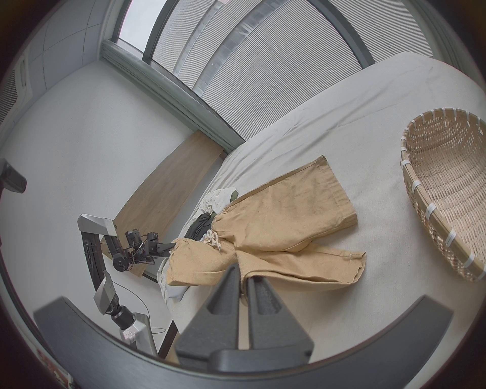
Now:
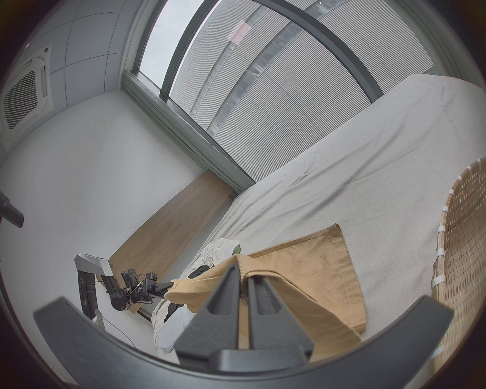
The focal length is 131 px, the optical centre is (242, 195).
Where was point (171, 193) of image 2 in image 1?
[162, 155]
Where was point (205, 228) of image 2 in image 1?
[199, 187]
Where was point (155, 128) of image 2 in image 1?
[139, 92]
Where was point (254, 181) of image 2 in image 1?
[244, 140]
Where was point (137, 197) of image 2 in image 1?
[129, 163]
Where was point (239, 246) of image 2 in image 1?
[236, 191]
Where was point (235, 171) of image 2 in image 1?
[226, 129]
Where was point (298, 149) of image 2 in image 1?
[288, 107]
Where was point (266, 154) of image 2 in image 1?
[257, 112]
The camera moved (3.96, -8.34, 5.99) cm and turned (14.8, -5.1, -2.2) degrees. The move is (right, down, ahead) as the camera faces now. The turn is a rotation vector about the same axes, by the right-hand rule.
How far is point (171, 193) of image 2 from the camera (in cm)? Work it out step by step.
Same point in image 1: (162, 155)
Lens distortion: too large to triangulate
Estimated depth ~ 119.6 cm
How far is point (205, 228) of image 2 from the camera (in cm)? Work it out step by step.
Same point in image 1: (199, 187)
Lens distortion: small
Corrected for the turn = (199, 187) rotated by (-14.8, 5.1, 2.2) degrees = (211, 220)
Parallax in y = 220 - 228 = -8 px, too small to triangulate
Estimated depth ~ 121.1 cm
